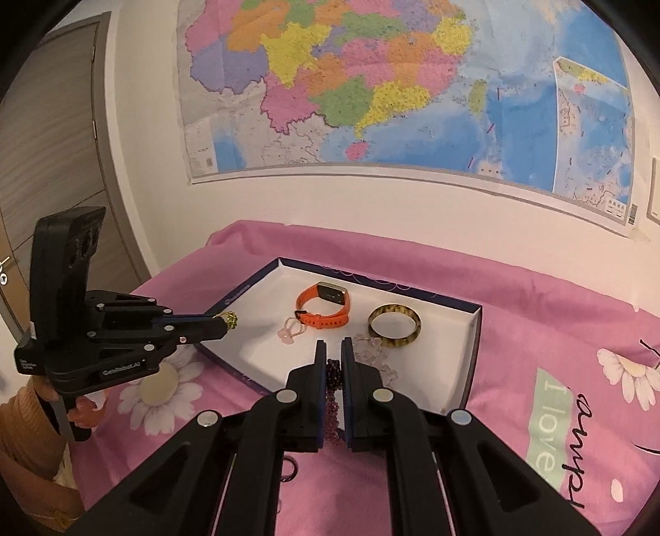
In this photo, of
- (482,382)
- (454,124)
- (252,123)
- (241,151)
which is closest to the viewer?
(482,382)

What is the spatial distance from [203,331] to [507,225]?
36.4 centimetres

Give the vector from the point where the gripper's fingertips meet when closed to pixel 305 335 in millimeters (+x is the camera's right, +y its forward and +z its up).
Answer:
(-31, 159, -21)

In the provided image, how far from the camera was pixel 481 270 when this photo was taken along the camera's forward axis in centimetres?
30.3

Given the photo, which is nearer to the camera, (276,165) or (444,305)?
(444,305)

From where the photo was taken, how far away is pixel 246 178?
0.475m

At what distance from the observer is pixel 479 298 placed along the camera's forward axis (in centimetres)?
31.3

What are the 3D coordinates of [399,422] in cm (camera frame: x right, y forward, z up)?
(1.9, 6.1, -3.8)

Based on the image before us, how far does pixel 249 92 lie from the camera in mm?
350

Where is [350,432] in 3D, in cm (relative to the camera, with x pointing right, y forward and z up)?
(0.6, 6.5, -4.3)

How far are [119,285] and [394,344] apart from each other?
140.1cm

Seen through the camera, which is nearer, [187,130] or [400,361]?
[400,361]

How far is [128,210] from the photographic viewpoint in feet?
3.134

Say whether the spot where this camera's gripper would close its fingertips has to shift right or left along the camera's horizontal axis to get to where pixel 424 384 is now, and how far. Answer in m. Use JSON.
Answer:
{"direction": "right", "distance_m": 0.088}

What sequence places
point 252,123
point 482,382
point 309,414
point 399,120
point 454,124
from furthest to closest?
point 252,123 → point 399,120 → point 454,124 → point 482,382 → point 309,414

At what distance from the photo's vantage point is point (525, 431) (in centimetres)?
14.8

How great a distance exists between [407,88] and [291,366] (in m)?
0.365

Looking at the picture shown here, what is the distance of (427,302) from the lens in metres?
0.287

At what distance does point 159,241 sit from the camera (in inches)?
38.33

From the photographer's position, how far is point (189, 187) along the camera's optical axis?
24.01 inches

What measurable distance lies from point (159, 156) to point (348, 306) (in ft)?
2.698

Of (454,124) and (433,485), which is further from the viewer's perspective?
(454,124)

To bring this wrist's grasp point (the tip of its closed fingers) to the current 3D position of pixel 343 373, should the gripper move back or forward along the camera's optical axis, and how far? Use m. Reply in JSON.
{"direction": "back", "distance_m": 0.036}

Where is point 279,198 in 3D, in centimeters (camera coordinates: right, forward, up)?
(-10.0, 45.9, 16.8)

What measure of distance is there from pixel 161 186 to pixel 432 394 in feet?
3.201

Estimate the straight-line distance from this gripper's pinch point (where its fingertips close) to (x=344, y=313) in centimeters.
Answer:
16.2

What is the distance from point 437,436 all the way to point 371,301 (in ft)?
0.844
